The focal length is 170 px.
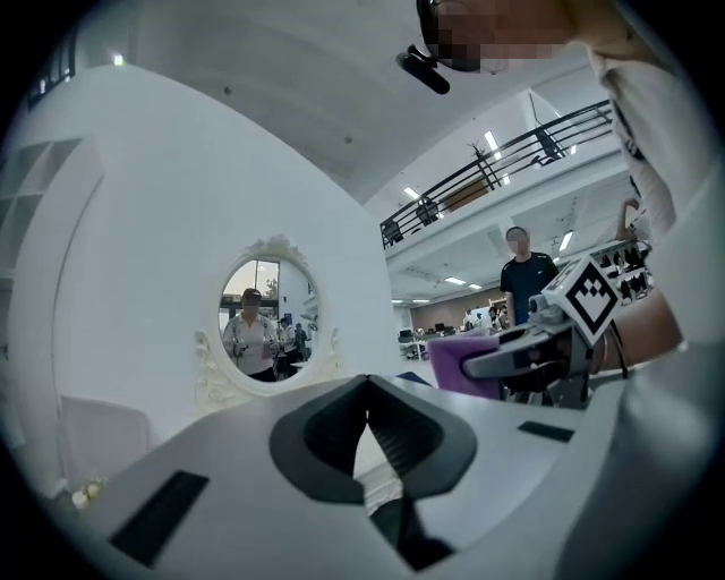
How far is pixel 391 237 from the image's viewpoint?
12.976 feet

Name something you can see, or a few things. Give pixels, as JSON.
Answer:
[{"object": "oval mirror", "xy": [267, 318]}]

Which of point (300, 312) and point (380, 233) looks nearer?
point (300, 312)

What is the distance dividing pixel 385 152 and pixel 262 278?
178.33 inches

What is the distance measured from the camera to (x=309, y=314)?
81.1 centimetres

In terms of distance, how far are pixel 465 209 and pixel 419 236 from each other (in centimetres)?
95.2

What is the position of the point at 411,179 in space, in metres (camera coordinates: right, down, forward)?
(1.340, -3.006, 4.063)

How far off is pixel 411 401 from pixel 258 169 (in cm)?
118.3

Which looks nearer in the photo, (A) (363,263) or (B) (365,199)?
(A) (363,263)

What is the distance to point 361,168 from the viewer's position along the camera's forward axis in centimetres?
405.4

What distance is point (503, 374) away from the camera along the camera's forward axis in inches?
5.30

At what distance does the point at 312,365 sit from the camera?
2.348 feet

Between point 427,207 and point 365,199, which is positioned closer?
point 427,207

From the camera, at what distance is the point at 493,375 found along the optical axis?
14.2 centimetres

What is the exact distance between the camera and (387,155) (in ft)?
11.829

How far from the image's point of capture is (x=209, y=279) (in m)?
0.531

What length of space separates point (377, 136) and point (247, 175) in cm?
402.9

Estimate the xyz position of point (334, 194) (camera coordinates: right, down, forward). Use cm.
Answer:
(-20.0, -69.1, 112.5)
